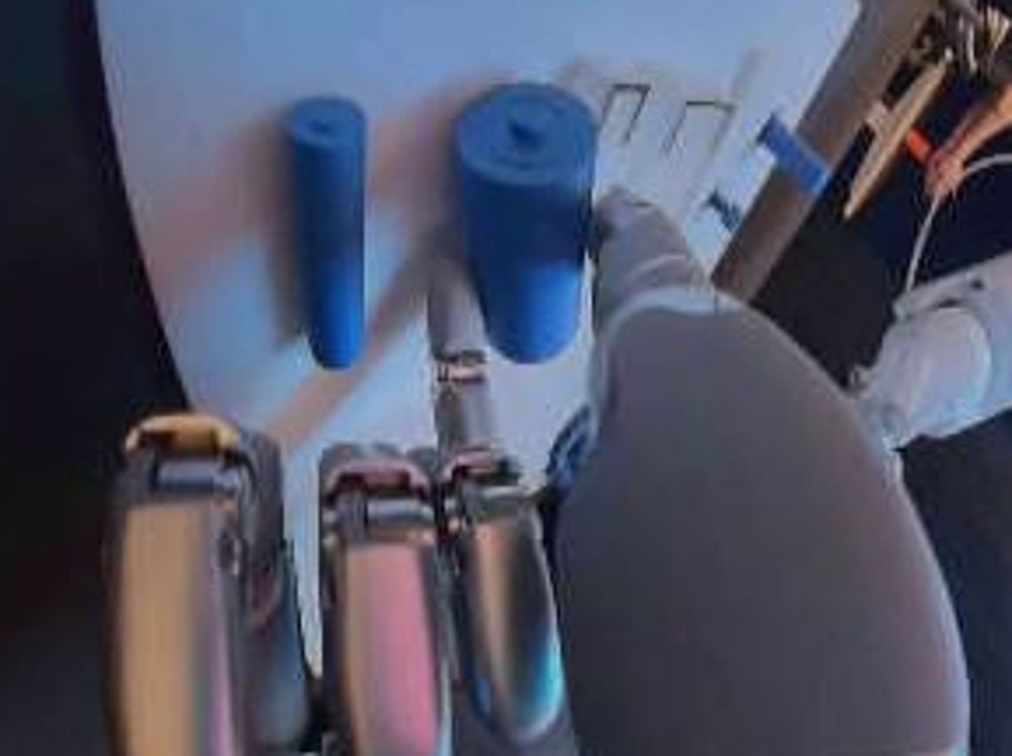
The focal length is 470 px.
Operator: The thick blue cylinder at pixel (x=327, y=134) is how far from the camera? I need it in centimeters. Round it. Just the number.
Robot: 7
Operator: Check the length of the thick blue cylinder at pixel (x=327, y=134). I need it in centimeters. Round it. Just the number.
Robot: 5
